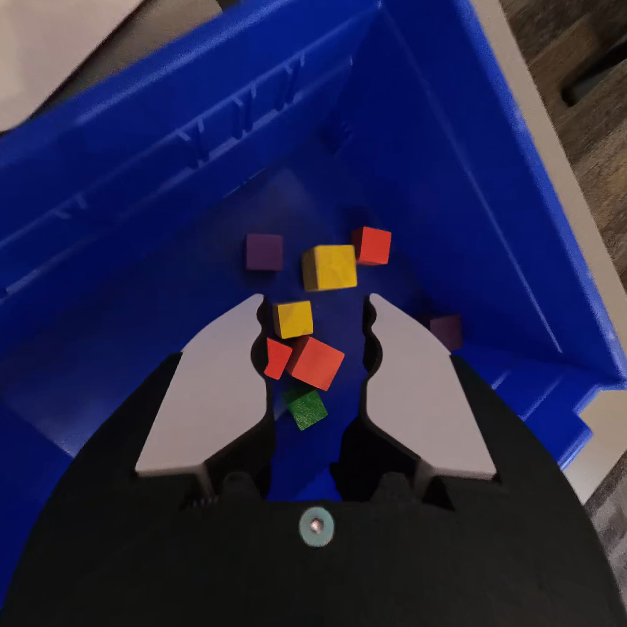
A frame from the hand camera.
The point at x=547, y=493 has a depth from the camera of 6 centimeters.
Looking through the camera, the point at x=25, y=143 is about 7 centimeters away.
A straight line from the point at x=402, y=150 to the point at x=452, y=473 would be 16 centimeters long.
The z-distance from the camera to the point at x=452, y=473 is 6 centimeters.
Along the camera's viewing axis, the point at x=568, y=153 is 121 centimeters out.
